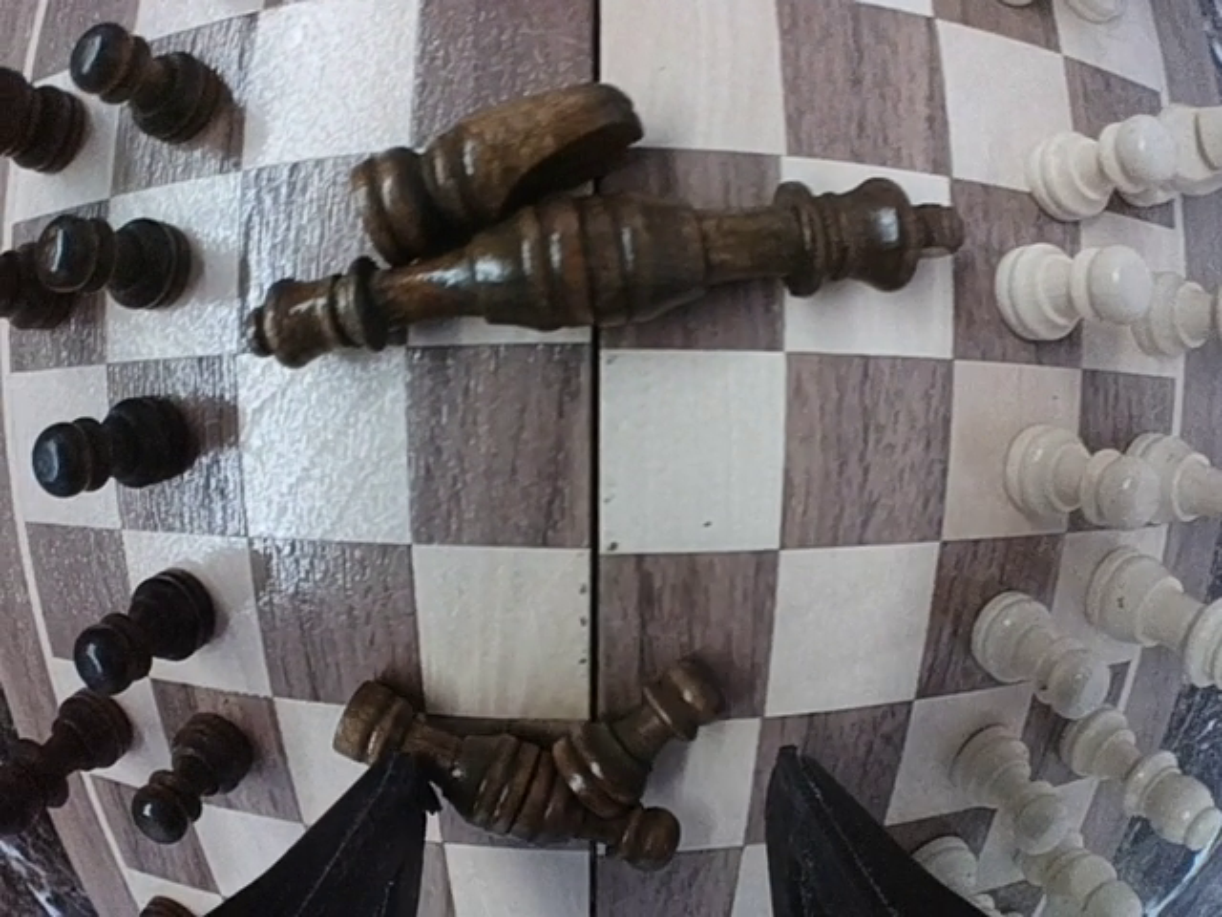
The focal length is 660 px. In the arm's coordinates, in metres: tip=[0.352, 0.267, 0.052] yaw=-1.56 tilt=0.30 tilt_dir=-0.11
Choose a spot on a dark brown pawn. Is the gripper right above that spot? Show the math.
Dark brown pawn: at (172, 94)
Going straight down, the gripper lands at: (595, 791)
Error right in the picture: about -0.066 m
Error up in the picture: about 0.112 m
Picture right, in the arm's axes = (cos(yaw), sin(yaw)) = (cos(-1.56), sin(-1.56)) = (0.011, -1.000)
Picture up, in the arm's axes = (-sin(yaw), cos(yaw)) = (1.000, 0.011)
Move = error right * picture right + error up * picture up = -0.066 * (0.011, -1.000) + 0.112 * (1.000, 0.011) = (0.111, 0.067) m
Goal = tip + move = (0.352, 0.267) + (0.111, 0.067) = (0.463, 0.334) m
Length of the move = sqrt(0.111^2 + 0.067^2) = 0.130 m
Lined up (within 0.02 m)? 0.130 >= 0.02, so no
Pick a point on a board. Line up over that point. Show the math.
Board: at (493, 520)
Going straight down, the gripper lands at: (595, 791)
Error right in the picture: about -0.015 m
Error up in the picture: about 0.042 m
Picture right, in the arm's axes = (cos(yaw), sin(yaw)) = (cos(-1.56), sin(-1.56)) = (0.011, -1.000)
Picture up, in the arm's axes = (-sin(yaw), cos(yaw)) = (1.000, 0.011)
Move = error right * picture right + error up * picture up = -0.015 * (0.011, -1.000) + 0.042 * (1.000, 0.011) = (0.042, 0.015) m
Goal = tip + move = (0.352, 0.267) + (0.042, 0.015) = (0.394, 0.282) m
Length of the move = sqrt(0.042^2 + 0.015^2) = 0.045 m
Lined up already (within 0.02 m)? 0.045 >= 0.02, so no
